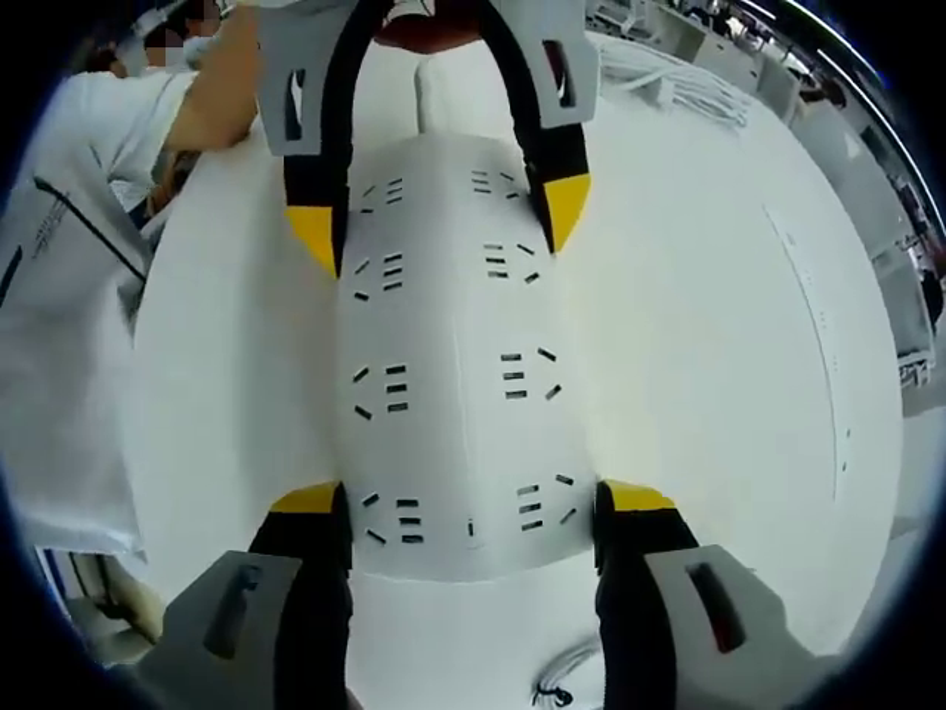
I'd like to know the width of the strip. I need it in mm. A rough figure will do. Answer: 87 mm
